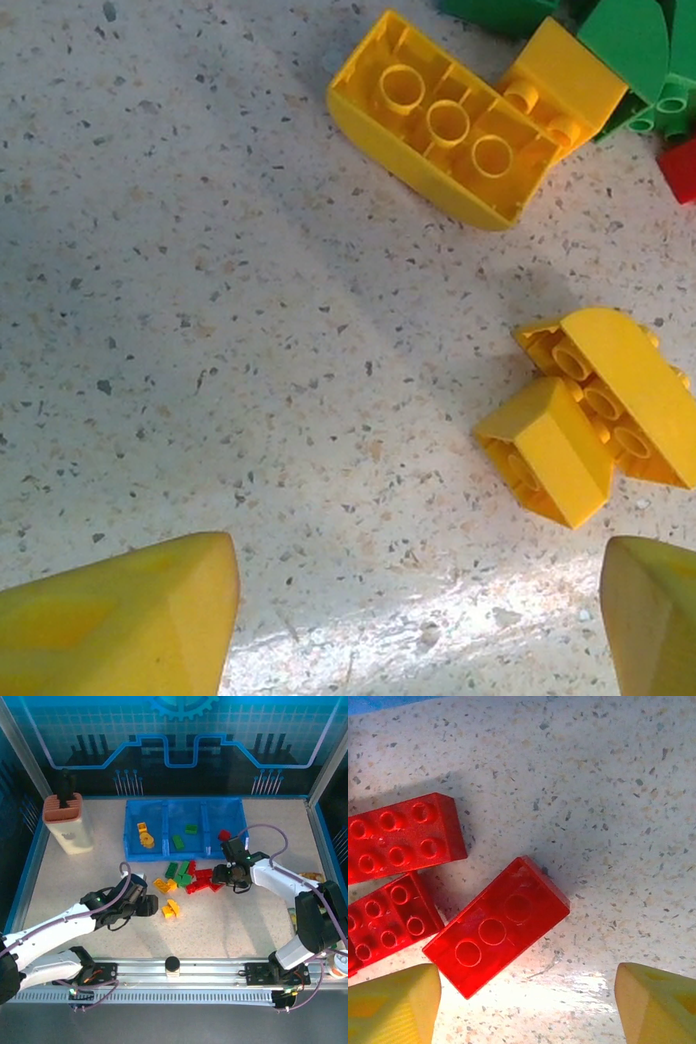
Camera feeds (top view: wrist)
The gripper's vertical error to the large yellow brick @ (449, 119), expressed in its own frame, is 5.1 centimetres up.
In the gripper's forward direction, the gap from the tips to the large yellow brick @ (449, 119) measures 11.8 centimetres.
